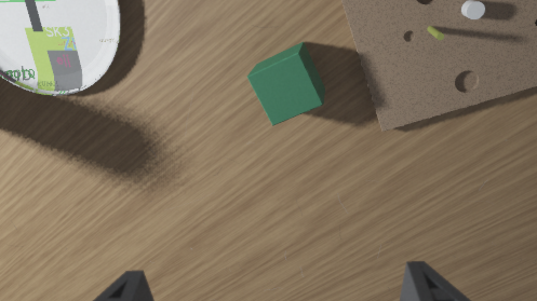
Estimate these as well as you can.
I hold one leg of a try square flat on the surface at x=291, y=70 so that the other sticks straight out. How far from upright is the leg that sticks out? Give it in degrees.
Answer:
0
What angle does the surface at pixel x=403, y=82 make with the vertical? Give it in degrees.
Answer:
90
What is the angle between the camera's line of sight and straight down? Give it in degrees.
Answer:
27
